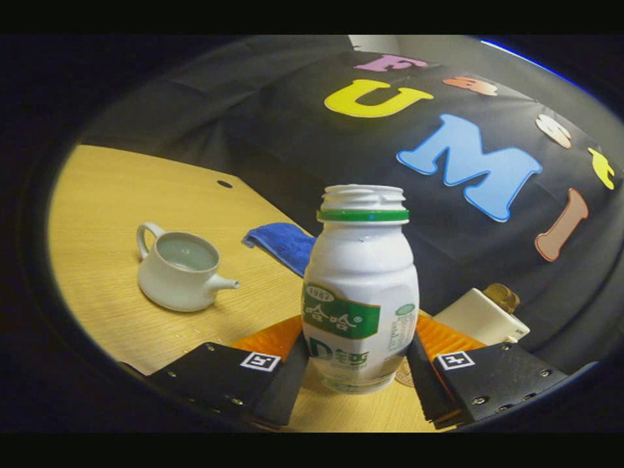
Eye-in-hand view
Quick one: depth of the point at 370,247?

Maybe 0.079 metres.

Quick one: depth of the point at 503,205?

Maybe 0.322 metres.

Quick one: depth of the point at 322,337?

Maybe 0.088 metres.

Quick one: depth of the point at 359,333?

Maybe 0.077 metres.

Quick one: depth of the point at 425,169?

Maybe 0.417 metres.

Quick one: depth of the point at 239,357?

Maybe 0.069 metres.

